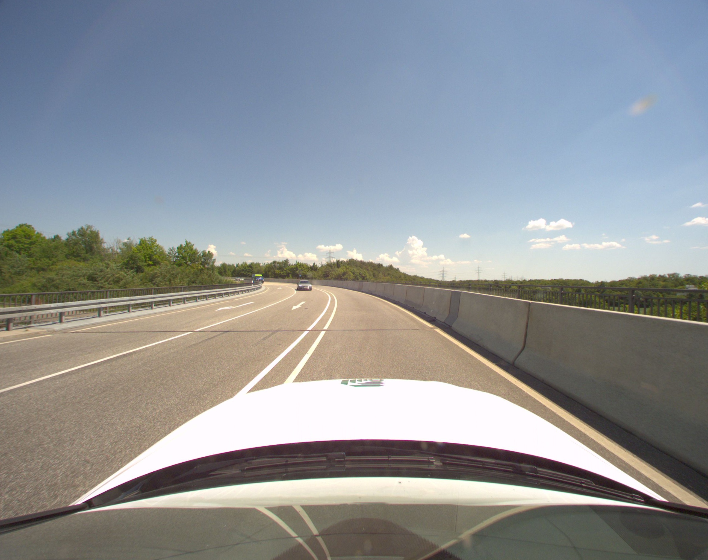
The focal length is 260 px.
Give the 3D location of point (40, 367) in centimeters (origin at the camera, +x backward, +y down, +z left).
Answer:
(-486, 161, 583)

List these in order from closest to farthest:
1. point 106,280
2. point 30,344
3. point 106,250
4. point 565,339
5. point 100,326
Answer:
point 565,339, point 30,344, point 100,326, point 106,280, point 106,250

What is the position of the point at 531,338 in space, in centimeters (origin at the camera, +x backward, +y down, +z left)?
(-462, 103, -300)

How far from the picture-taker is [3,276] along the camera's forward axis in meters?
59.4

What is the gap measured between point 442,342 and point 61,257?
3767 inches

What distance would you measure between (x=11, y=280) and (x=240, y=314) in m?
81.8

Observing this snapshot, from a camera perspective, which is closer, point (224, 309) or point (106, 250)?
point (224, 309)

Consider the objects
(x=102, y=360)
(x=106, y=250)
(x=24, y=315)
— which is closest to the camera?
(x=102, y=360)

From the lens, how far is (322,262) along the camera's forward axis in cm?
7472

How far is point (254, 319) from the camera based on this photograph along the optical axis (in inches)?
419

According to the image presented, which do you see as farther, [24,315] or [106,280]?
[106,280]

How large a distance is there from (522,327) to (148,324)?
38.3 ft

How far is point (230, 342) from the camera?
6698 mm

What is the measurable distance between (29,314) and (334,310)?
10.2 meters

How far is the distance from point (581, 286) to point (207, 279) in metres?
69.4

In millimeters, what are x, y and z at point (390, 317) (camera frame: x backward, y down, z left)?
(-11097, 1607, -1318)

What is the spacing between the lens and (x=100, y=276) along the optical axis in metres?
58.3

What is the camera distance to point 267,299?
21.5 m

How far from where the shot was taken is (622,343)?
9.87ft

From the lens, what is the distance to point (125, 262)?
212 feet

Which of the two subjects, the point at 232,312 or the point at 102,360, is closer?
the point at 102,360

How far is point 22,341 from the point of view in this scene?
22.5 ft

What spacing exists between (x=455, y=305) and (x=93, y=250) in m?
106
